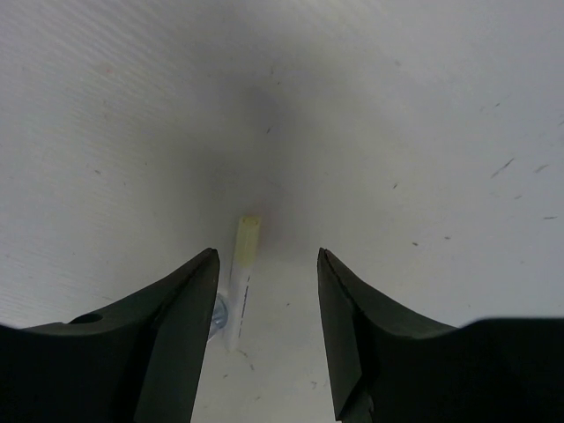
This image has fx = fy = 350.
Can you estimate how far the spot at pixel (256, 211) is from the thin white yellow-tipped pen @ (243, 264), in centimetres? 4.2 cm
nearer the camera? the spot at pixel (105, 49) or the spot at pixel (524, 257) the spot at pixel (105, 49)
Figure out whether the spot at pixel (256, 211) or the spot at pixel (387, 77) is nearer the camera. the spot at pixel (387, 77)
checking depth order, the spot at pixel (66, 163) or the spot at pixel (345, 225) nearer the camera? the spot at pixel (66, 163)
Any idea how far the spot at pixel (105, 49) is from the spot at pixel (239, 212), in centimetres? 10.3 cm
